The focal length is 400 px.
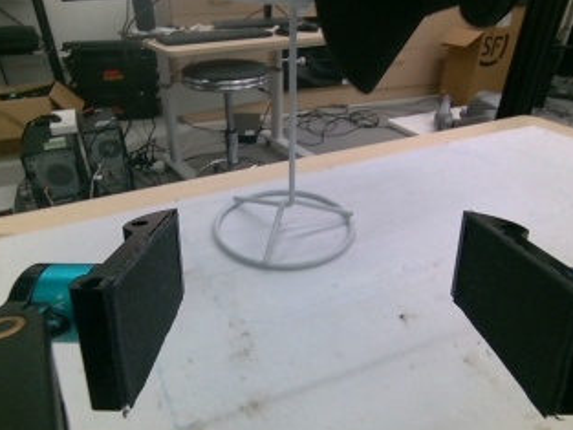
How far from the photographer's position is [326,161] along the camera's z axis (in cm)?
53.7

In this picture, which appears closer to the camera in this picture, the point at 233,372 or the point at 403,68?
the point at 233,372

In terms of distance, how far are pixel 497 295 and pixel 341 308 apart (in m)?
0.22

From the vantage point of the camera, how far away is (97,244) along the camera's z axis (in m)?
0.37

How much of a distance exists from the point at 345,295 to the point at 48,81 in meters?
2.99

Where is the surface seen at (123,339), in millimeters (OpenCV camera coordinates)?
(-29, 22, 69)

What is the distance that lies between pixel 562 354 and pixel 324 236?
12.45 inches

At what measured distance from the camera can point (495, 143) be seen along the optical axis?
1.948ft

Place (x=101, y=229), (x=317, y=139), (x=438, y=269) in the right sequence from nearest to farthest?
(x=438, y=269) < (x=101, y=229) < (x=317, y=139)

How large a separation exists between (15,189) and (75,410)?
1.60m

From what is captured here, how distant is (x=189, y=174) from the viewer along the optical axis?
180.8cm

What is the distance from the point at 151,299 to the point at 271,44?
1551mm

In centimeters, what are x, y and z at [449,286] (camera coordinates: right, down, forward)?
(13.2, 5.8, 32.3)

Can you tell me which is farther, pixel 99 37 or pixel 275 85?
pixel 99 37

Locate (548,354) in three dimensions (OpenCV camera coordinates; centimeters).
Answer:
(4.6, 2.5, 7.0)

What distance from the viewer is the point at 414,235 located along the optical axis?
0.39 m

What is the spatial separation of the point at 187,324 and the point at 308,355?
9.0 cm

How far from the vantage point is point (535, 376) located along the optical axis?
0.07 meters

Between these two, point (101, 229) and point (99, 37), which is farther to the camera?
point (99, 37)

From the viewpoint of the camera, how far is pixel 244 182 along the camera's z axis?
1.627 feet

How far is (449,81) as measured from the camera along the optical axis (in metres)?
3.02

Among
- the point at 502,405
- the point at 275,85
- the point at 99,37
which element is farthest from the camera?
the point at 99,37

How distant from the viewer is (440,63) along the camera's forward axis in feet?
10.16
